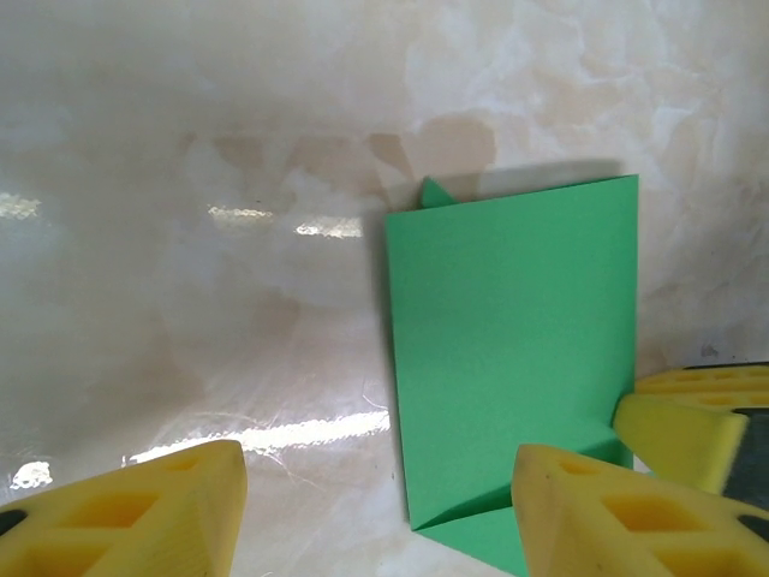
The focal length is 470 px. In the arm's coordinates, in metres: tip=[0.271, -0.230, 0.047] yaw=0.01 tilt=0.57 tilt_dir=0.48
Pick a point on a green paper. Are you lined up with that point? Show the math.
Green paper: at (513, 287)
Where the gripper would land: (312, 397)
Offset right in the image ~ 0.061 m
Offset up in the image ~ 0.025 m
Image right, in the arm's axes = (cos(yaw), sin(yaw)) = (cos(0.01), sin(0.01)) = (1.000, 0.010)
Image up, in the arm's axes = (-sin(yaw), cos(yaw)) = (-0.010, 1.000)
Move = offset right * image right + offset up * image up = 0.061 * (1.000, 0.010) + 0.025 * (-0.010, 1.000) = (0.061, 0.026) m
Goal = tip + move = (0.271, -0.230) + (0.061, 0.026) = (0.332, -0.204) m
Distance to move = sqrt(0.061**2 + 0.026**2) = 0.066 m
Lined up (within 0.02 m)? 0.066 >= 0.02, so no
